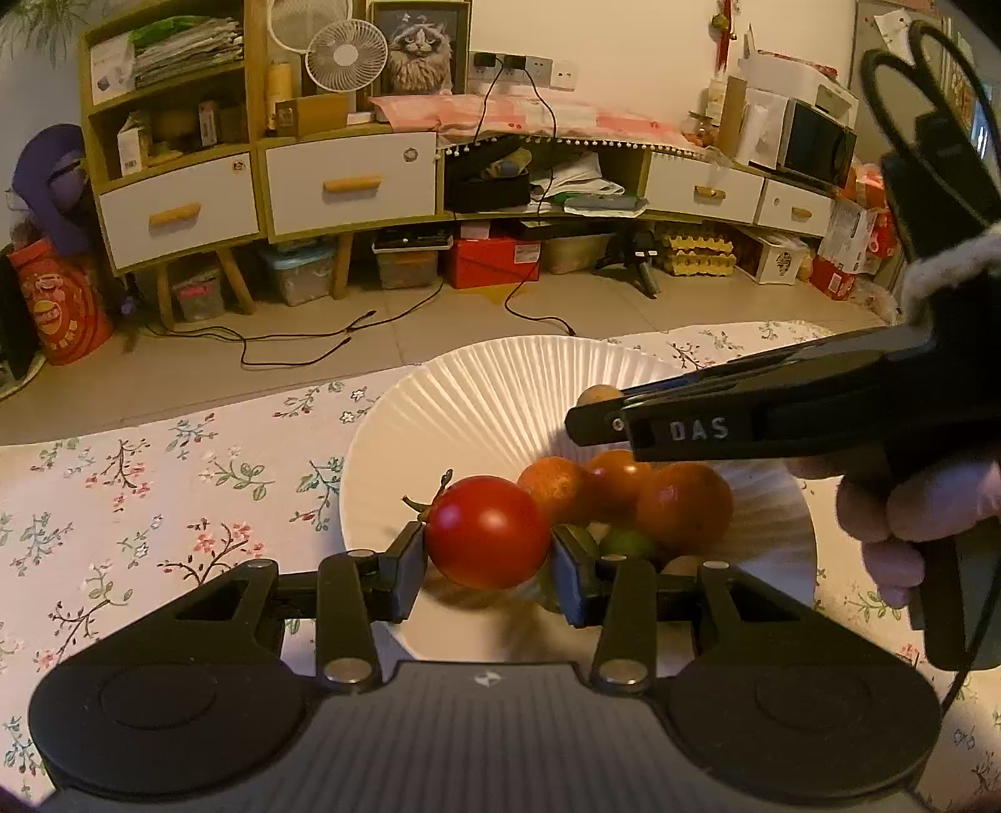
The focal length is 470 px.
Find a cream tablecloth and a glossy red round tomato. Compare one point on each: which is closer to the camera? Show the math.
Cream tablecloth: at (157, 476), depth ≈ 21.6 cm
Glossy red round tomato: at (487, 532), depth ≈ 13.0 cm
Depths: 13.0 < 21.6
Closer: glossy red round tomato
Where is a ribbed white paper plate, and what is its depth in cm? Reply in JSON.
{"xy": [501, 401], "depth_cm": 23.9}
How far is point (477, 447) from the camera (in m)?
0.224
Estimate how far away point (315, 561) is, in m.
0.191
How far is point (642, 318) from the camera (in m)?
1.050
